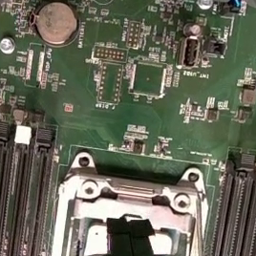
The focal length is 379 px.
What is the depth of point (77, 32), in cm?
18.8
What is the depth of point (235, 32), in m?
0.188
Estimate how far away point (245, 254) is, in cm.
19.0
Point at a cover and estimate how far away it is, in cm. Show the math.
Pixel: (130, 189)
Opposite edges: (56, 209), (205, 223)
Size in the image = sqrt((205 - 56)**2 + (223 - 209)**2) = 150 px
Physical size ~ 7.5 cm
Depth = focal length * physical size / size in the image = 379 * 7.5 / 150 = 18.9 cm
